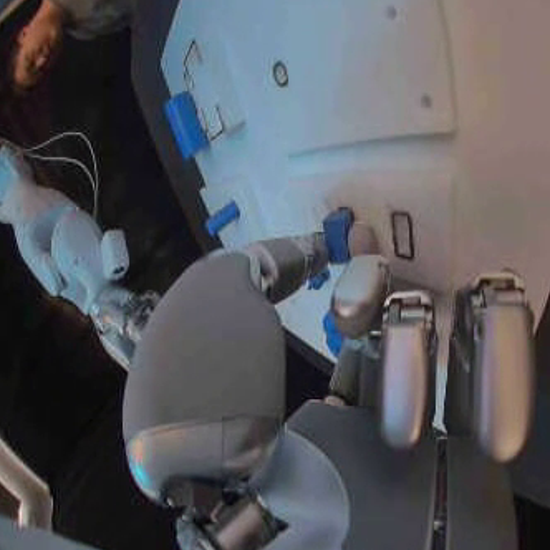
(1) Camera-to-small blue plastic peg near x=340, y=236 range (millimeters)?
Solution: about 122 mm
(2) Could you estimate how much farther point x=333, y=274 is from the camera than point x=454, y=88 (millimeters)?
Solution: about 131 mm
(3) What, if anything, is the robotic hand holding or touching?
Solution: The robotic hand is holding a small blue object between its fingertips.
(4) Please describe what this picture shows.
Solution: A grey robotic hand reaches over a pale work surface with several blue pieces and black outlines, while another robotic arm is visible to the left against a dark background.
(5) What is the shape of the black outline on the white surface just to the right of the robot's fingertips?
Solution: A narrow rectangle
